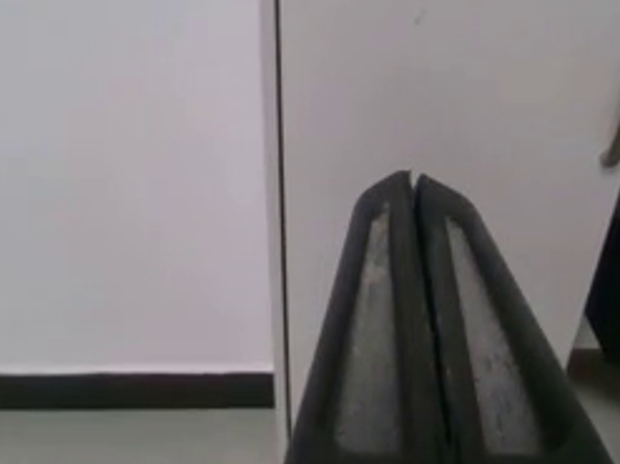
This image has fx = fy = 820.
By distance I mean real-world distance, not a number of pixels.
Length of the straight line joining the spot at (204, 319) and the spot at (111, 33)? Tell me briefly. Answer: It comes to 38.3 cm.
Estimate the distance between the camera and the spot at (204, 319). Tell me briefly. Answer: About 101.1 cm.
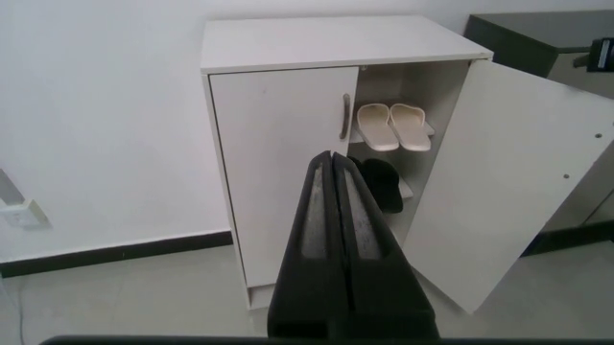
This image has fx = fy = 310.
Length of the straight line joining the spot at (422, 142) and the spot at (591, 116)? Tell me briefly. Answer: It comes to 26.4 cm.
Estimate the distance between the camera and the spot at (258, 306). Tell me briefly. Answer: About 93.6 cm.
